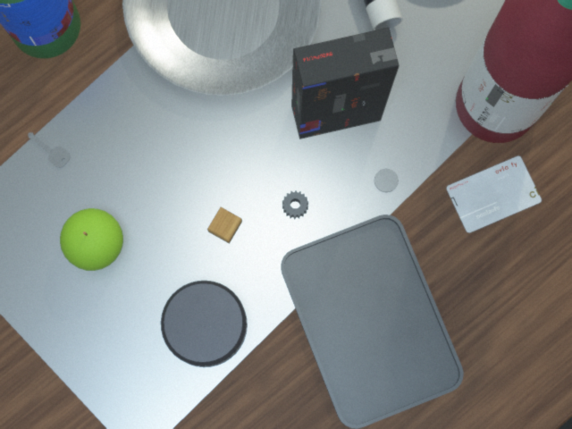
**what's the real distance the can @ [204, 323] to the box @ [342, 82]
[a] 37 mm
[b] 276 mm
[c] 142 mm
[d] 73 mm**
b

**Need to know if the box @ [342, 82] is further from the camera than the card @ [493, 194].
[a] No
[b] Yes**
a

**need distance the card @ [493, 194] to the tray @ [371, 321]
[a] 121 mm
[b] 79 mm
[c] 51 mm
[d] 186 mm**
d

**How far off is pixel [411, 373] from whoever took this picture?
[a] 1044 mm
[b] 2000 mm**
a

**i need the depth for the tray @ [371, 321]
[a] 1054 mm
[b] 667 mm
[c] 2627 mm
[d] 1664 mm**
a

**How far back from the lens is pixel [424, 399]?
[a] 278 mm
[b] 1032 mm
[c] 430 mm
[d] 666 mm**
b

